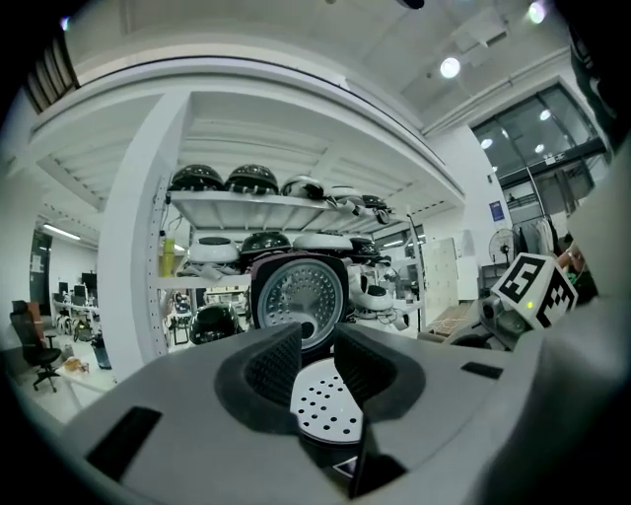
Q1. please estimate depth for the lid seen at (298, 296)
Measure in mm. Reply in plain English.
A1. The lid seen at (298, 296) has a depth from the camera of 347 mm.

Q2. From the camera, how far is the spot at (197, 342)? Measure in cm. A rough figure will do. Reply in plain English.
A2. From the viewpoint of this photo, the spot at (197, 342) is 58 cm away.

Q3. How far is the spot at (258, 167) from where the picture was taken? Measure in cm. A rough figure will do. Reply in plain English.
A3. Measured from the camera, the spot at (258, 167) is 72 cm away.

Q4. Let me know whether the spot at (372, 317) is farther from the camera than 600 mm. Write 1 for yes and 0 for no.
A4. 1

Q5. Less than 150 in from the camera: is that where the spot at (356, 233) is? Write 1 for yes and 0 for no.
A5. 1

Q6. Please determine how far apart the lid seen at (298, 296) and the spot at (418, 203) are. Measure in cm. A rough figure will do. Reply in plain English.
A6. Taking depth into account, the lid seen at (298, 296) and the spot at (418, 203) are 433 cm apart.

